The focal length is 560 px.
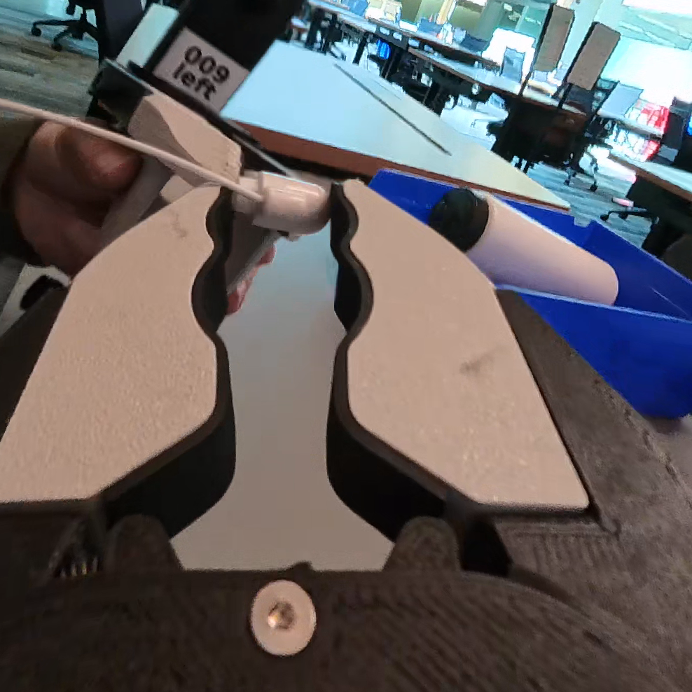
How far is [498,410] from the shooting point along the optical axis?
80 millimetres

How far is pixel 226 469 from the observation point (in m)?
0.081

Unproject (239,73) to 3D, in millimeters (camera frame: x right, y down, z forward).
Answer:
(-53, -135, 253)

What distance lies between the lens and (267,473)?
1.058ft

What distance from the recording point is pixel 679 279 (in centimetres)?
57.1

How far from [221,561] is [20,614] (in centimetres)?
23.2

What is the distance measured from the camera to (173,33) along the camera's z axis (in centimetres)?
23.4

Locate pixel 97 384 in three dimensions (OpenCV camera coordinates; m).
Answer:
(-0.034, 0.005, 0.076)

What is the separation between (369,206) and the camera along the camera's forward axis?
11.4cm

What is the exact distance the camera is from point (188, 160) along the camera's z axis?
14.7cm

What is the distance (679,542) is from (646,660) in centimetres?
1.4

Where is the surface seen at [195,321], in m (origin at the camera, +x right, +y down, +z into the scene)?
(-0.024, -0.005, 0.087)

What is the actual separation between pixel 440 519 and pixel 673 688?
2.3cm

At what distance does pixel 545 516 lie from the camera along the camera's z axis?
0.071 metres

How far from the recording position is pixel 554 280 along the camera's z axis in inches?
22.48
